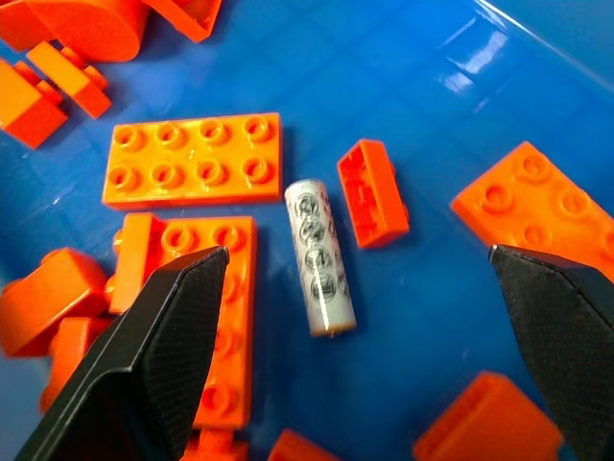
The length of the battery @ column 318, row 254 is what, in centimetres? Reply in plain English.
Roughly 4.8 cm at its longest.
Estimate the camera's range to the orange bricks @ column 194, row 159. Report lengths in centimetres. Reply in plain English.
The camera is 13.0 cm from the orange bricks @ column 194, row 159.
From end to end, how long is the orange bricks @ column 194, row 159, in centimetres? Reply in plain English.
Around 6.0 cm long.
How broad is the battery @ column 318, row 254, in centimetres? Reply in plain English.
Something like 1.4 cm.
